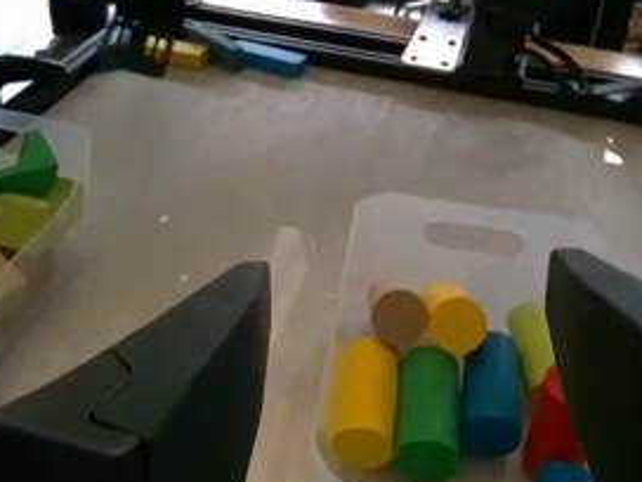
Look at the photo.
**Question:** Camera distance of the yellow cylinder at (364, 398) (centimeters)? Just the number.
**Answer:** 36.8

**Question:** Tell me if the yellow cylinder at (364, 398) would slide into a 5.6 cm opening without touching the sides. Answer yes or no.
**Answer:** yes

